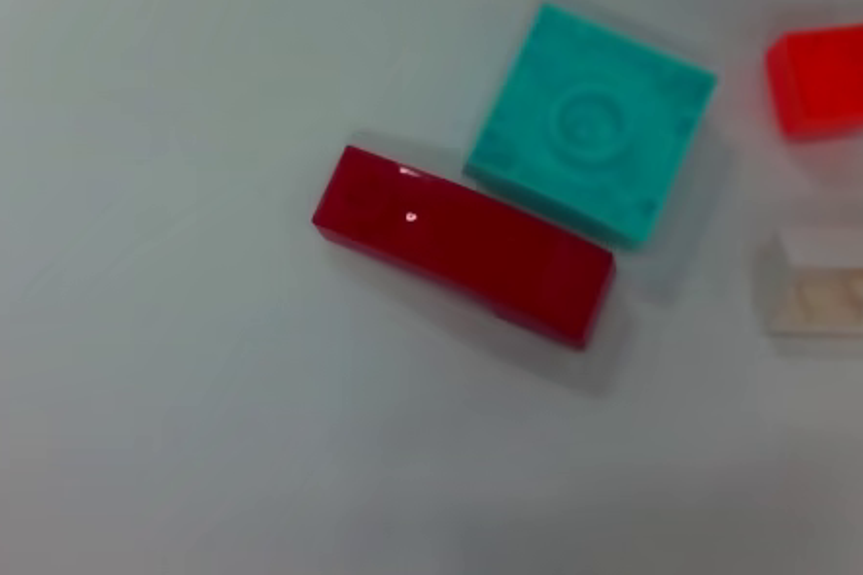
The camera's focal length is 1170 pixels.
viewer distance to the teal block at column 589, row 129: 19.8 cm.
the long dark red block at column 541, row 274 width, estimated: 1.5 cm.
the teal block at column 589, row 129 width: 3.1 cm.
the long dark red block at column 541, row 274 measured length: 4.8 cm.
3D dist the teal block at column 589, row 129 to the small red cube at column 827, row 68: 4.0 cm.
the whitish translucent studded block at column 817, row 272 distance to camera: 19.7 cm.
